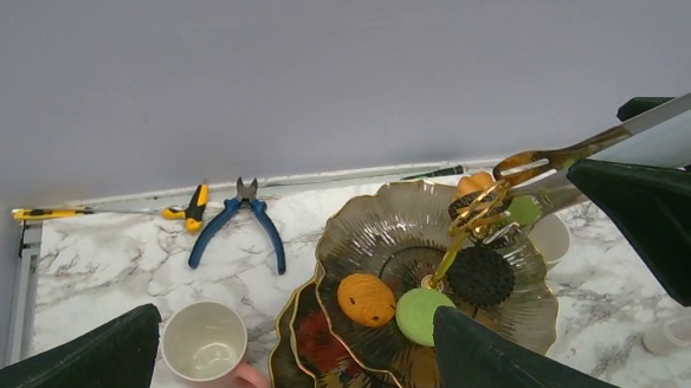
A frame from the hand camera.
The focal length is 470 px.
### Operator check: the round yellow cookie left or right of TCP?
Right, as far as I can tell.

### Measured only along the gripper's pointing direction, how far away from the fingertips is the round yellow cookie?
About 10.1 cm, forward only.

